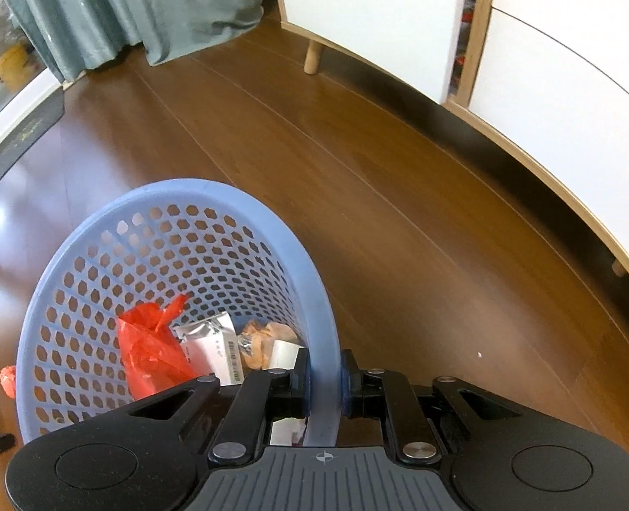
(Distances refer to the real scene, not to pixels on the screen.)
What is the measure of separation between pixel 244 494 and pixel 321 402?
7.5 cm

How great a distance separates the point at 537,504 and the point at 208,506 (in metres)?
0.055

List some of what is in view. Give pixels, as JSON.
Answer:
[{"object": "red plastic bag", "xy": [151, 348]}, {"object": "white-and-silver wrapper", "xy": [212, 348]}, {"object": "blue mesh basket", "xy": [108, 257]}, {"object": "brown wood floor", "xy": [368, 195]}]

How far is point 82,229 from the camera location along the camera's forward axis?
0.532 ft

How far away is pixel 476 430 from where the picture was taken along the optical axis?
56 mm

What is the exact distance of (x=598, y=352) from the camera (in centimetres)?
24.6

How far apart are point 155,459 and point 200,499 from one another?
0.045 ft

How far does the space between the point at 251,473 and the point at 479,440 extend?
0.151 ft

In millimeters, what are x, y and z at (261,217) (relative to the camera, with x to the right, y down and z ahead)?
(-26, -18, 152)

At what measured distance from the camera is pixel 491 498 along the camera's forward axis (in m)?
0.036

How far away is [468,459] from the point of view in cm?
4.7

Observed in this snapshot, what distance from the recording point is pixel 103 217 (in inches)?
6.55

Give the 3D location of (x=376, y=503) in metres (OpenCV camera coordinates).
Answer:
(0.010, 0.040, 0.040)

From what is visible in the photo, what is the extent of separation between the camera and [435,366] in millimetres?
282

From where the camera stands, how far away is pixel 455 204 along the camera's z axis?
0.364 metres
